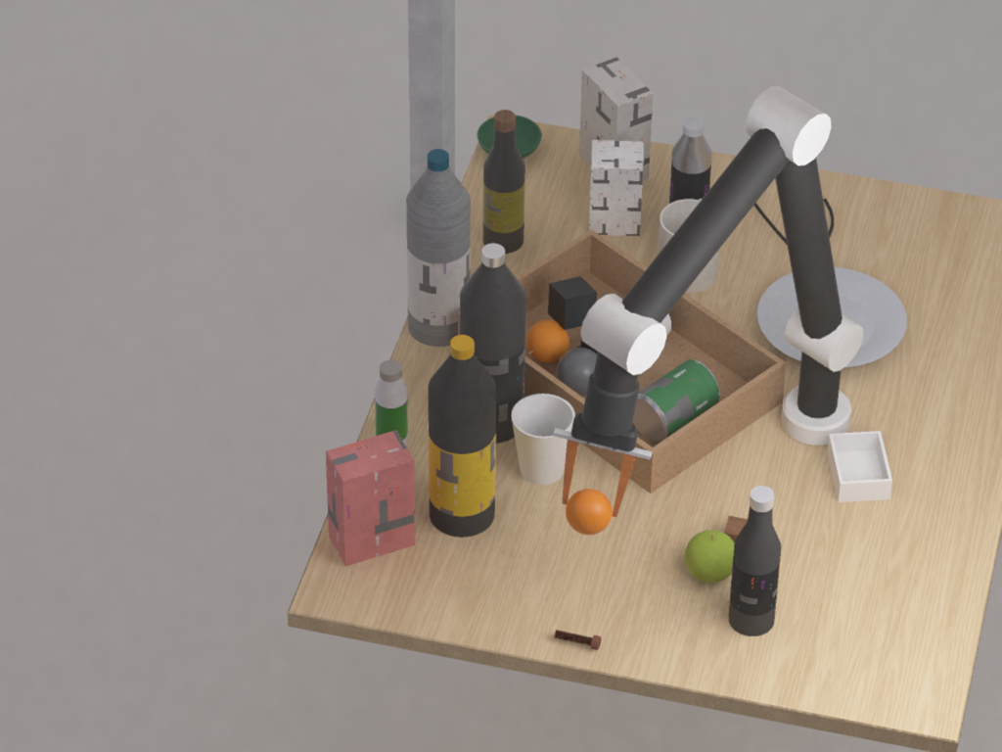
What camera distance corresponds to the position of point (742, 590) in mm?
4422

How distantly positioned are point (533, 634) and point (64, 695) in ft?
4.245

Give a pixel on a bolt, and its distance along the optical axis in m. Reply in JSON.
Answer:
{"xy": [579, 638], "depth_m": 4.449}

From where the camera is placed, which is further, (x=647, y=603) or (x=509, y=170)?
(x=509, y=170)

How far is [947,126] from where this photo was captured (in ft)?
21.584

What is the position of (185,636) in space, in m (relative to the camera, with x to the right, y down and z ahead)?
(-0.511, 0.423, 5.615)

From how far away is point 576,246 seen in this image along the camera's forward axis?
491.8 cm

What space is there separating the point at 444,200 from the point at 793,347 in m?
0.547

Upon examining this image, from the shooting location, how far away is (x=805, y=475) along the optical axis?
15.380ft

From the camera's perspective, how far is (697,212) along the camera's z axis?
167.95 inches

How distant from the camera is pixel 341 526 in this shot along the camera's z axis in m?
4.515

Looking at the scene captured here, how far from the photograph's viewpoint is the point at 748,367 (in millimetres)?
4798

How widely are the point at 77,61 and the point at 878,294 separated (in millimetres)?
2281

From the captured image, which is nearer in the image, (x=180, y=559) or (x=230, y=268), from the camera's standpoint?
(x=180, y=559)

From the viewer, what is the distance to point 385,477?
176.18 inches

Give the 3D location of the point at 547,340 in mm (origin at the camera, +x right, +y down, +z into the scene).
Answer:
(64, -49, 4799)

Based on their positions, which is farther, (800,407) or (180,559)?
(180,559)

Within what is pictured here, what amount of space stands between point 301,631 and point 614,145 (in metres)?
1.094
